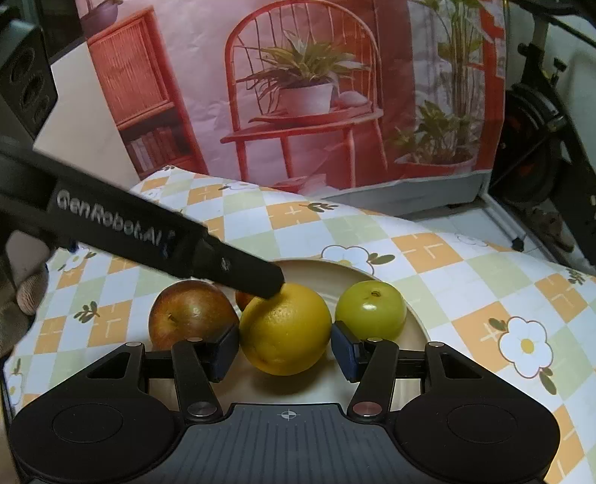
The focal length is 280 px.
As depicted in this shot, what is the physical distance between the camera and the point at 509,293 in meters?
0.20

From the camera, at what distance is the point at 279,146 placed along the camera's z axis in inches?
29.94

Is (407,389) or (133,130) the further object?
(133,130)

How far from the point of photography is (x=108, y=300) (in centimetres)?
26.2

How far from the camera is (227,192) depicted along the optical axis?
40.2 centimetres

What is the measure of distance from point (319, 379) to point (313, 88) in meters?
0.71

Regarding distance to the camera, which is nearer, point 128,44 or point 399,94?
point 128,44

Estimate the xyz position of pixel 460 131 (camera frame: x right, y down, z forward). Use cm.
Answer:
(55.1, -38.4, 78.5)

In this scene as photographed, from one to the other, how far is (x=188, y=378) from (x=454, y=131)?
997mm

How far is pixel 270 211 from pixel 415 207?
80.6 centimetres

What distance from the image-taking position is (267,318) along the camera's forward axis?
0.13 meters

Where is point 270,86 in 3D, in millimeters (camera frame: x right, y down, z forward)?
(-67, -406, 649)

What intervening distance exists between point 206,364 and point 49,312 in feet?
1.13

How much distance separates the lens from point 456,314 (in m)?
0.19

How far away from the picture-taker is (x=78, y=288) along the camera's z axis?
0.29m

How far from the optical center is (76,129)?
81.8cm

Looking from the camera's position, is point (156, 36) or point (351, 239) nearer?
point (351, 239)

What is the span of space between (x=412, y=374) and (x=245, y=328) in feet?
0.28

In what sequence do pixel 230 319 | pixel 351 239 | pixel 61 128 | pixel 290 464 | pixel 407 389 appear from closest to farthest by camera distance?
pixel 290 464
pixel 407 389
pixel 230 319
pixel 351 239
pixel 61 128

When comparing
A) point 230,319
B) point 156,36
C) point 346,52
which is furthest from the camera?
point 346,52

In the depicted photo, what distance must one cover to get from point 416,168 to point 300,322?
2.902 ft

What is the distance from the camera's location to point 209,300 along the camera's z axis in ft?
0.54

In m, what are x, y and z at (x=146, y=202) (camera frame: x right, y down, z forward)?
(-0.043, -0.012, 0.072)
